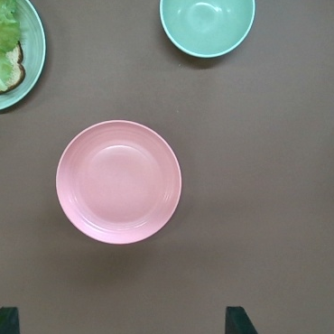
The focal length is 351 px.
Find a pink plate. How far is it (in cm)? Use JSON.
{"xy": [118, 181], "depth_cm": 57.3}
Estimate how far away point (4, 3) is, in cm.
51.6
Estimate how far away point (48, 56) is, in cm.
54.9
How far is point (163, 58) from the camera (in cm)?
54.9
